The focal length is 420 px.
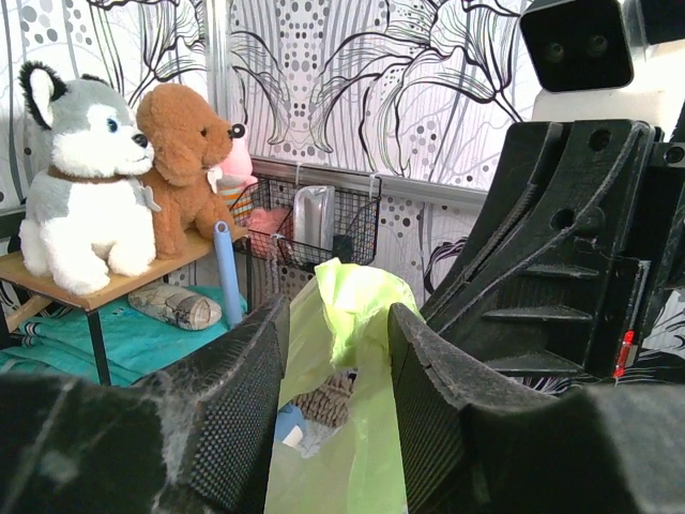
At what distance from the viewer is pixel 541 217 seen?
0.156m

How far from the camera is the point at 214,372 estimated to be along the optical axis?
0.268 feet

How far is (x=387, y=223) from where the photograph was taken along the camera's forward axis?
789mm

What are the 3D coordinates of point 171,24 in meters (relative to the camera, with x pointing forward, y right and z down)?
(0.722, -0.299, -0.420)

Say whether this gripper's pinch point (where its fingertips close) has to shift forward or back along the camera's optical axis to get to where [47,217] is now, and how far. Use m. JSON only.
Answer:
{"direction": "forward", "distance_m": 0.301}

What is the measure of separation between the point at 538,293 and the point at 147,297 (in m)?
0.594

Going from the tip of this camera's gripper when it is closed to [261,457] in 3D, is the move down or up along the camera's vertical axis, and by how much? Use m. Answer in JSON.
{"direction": "down", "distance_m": 0.035}

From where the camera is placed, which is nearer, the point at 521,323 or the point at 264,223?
the point at 521,323

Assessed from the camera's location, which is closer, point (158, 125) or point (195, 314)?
point (158, 125)

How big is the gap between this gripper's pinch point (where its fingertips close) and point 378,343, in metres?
0.020

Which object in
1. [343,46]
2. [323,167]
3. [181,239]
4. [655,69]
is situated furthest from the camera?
[323,167]

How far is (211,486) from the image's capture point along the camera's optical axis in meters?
0.072

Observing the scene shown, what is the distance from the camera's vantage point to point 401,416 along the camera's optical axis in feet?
0.377

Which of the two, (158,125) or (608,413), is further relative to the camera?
(158,125)

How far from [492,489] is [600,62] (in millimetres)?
168

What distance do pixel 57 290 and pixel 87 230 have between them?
78 mm

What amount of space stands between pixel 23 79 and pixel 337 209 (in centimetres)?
50.1

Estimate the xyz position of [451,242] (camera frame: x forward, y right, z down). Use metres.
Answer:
(0.745, 0.195, -0.038)

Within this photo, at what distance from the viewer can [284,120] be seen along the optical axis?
0.812 m

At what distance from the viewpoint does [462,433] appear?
0.197ft

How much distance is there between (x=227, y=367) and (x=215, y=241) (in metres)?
0.550

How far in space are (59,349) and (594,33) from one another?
0.641 m

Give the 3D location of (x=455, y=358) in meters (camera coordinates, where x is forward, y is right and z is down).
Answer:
(0.093, 0.025, 0.021)

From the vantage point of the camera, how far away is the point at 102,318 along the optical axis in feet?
1.989

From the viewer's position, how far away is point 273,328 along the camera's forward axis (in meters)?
0.119

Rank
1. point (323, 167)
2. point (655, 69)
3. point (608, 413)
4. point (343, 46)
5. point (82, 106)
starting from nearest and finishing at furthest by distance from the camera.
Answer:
point (608, 413) → point (655, 69) → point (82, 106) → point (343, 46) → point (323, 167)

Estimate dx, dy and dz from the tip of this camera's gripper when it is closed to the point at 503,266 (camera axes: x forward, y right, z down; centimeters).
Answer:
(0.9, 6.3, -1.4)
